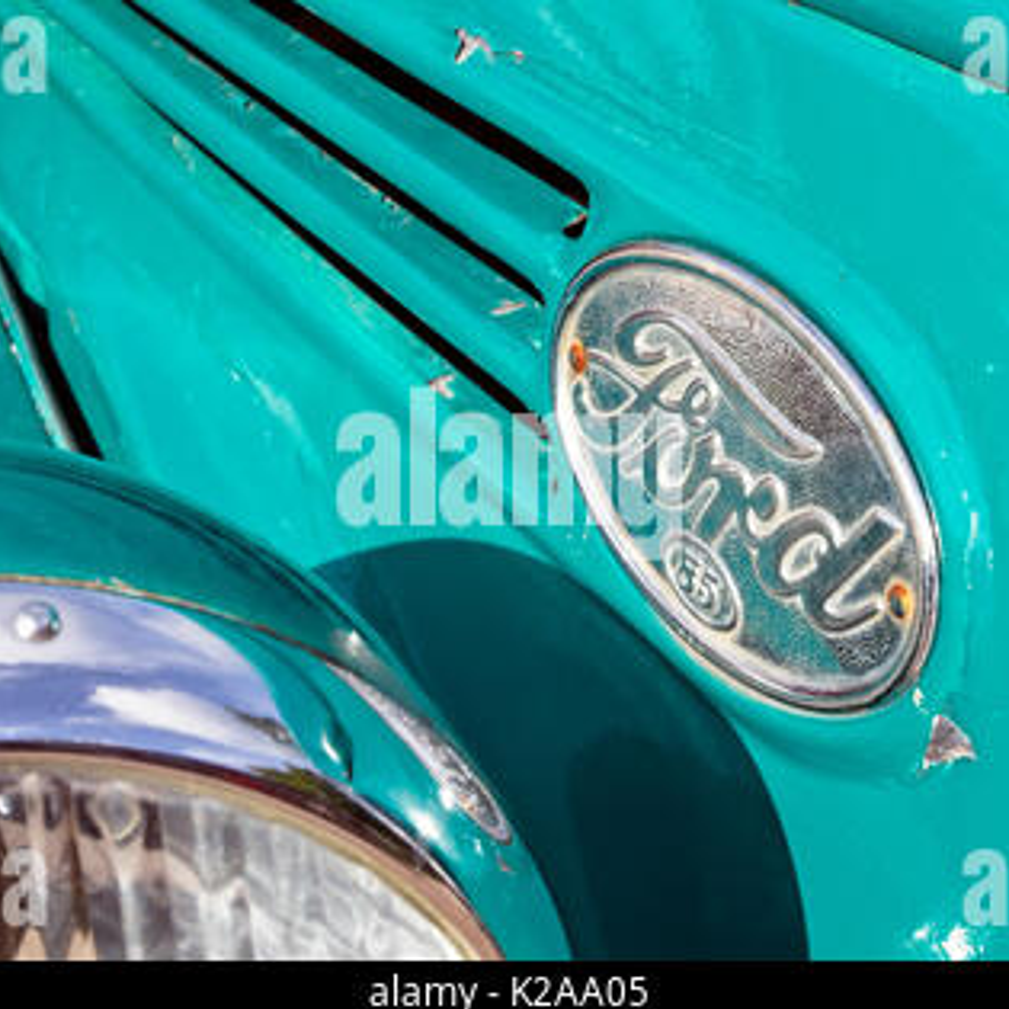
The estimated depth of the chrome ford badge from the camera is fifty-seven centimetres.
